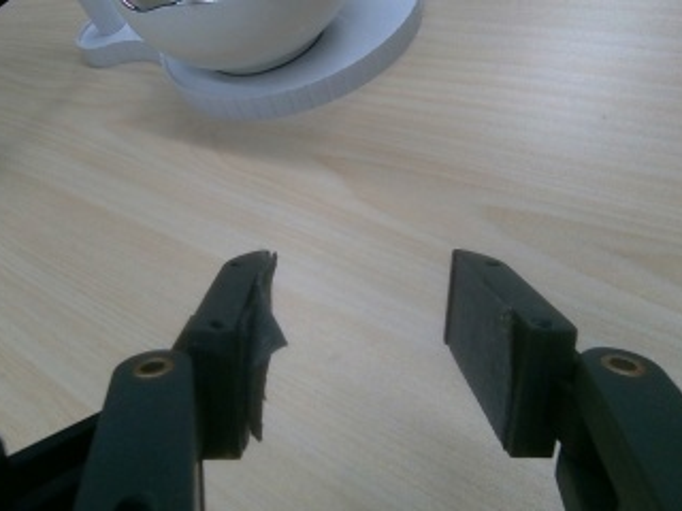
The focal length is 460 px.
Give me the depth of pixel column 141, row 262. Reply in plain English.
Looking through the camera, pixel column 141, row 262 is about 215 millimetres away.
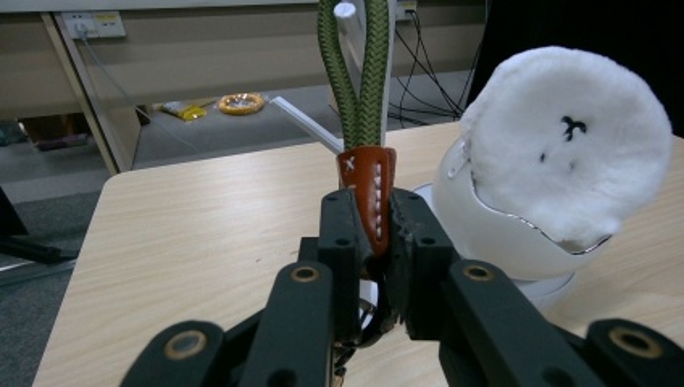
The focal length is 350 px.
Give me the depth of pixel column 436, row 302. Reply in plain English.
Looking through the camera, pixel column 436, row 302 is about 75 millimetres away.
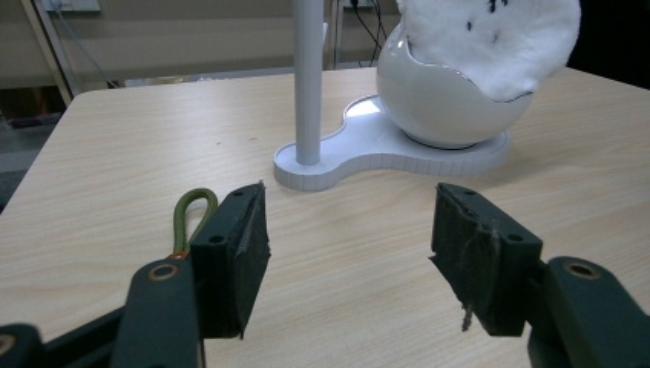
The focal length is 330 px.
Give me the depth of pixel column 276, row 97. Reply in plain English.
Looking through the camera, pixel column 276, row 97 is about 434 millimetres away.
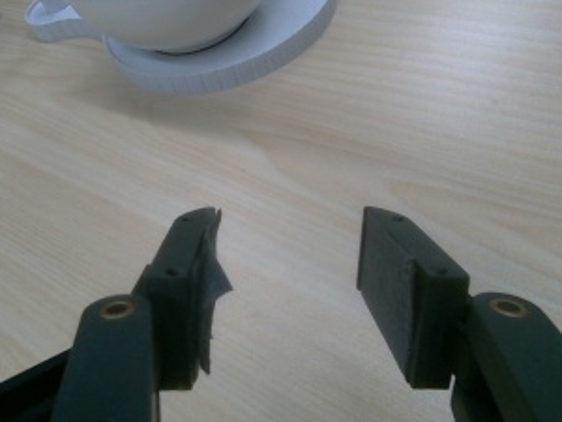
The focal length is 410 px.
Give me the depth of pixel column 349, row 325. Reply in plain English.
Looking through the camera, pixel column 349, row 325 is about 160 millimetres away.
